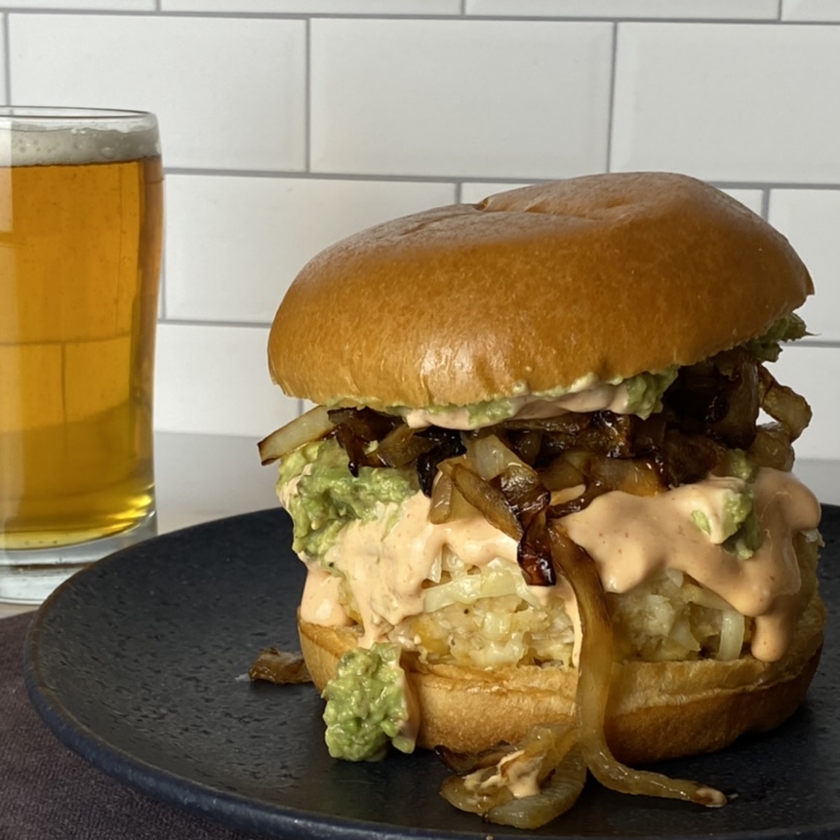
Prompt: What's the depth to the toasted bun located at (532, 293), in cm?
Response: 44.5 centimeters

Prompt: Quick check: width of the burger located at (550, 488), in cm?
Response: 10.7 centimeters

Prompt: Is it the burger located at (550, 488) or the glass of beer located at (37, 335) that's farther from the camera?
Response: the glass of beer

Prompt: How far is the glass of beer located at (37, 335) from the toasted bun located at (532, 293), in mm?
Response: 169 millimeters

